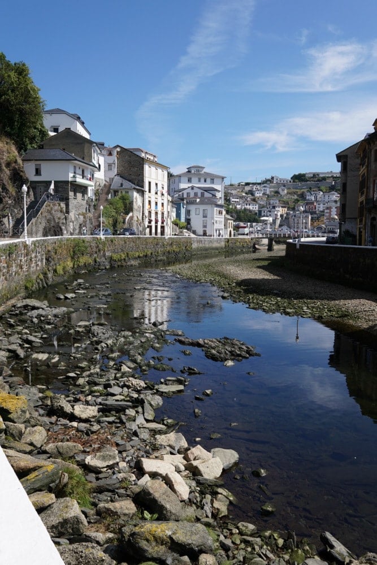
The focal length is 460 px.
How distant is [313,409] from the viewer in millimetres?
11312

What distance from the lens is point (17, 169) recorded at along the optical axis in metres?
52.7

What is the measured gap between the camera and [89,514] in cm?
616

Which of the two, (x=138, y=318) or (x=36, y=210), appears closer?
(x=138, y=318)

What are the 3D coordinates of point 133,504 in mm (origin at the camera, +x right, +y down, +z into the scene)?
(-774, 3141, 6480)

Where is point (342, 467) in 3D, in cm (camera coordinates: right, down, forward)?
(290, 348, 863)

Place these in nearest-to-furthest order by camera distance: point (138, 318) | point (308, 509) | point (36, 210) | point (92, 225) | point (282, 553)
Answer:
point (282, 553) → point (308, 509) → point (138, 318) → point (36, 210) → point (92, 225)

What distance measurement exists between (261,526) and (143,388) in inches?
232

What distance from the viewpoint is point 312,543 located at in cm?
654

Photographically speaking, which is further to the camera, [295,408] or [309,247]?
[309,247]

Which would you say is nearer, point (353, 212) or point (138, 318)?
point (138, 318)

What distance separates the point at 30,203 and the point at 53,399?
153 ft

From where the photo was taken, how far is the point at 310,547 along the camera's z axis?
21.1ft

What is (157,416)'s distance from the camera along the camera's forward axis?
10.7m

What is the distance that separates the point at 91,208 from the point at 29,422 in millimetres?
65163

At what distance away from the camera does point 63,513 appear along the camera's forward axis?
17.5 ft

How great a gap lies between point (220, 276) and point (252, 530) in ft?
118

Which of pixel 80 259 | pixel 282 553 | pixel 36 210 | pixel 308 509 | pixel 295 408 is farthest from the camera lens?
pixel 36 210

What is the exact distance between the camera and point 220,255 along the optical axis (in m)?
78.3

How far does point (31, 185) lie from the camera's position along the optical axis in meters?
62.2

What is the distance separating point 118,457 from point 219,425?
285 centimetres

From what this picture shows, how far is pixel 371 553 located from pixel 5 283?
2127 centimetres

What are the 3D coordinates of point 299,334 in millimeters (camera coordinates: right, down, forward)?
(4729, 2196, 19484)
